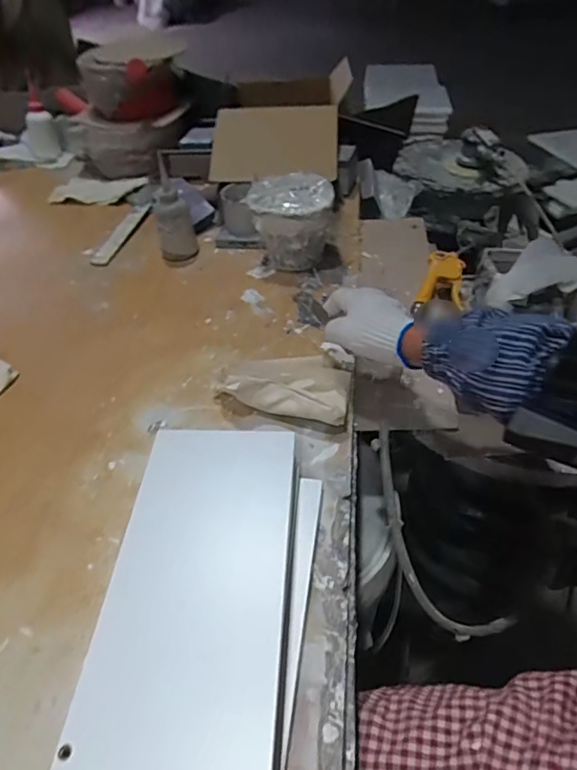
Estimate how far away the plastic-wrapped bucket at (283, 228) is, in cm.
80.9
